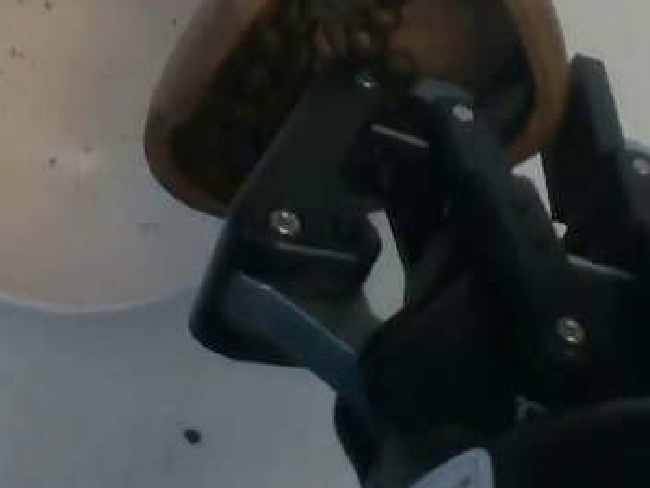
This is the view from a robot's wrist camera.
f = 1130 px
### Which object, the point at column 192, row 459 or the point at column 21, row 190, has more distance to the camera?
A: the point at column 192, row 459
B: the point at column 21, row 190
A

### how far the point at column 296, row 455 from the point at column 149, row 25
A: 0.092 m
B: 0.173 m
B

### Quick check: how far is the point at column 153, row 398 from the point at column 192, row 459?
A: 0.020 m
B: 0.031 m
C: 0.046 m
B

